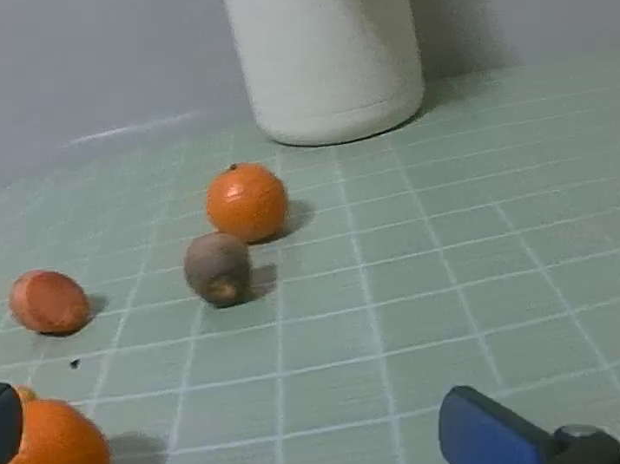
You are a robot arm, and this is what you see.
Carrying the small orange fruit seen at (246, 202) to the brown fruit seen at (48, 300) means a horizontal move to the left in the frame.
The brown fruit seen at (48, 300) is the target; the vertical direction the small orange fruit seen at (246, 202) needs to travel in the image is down.
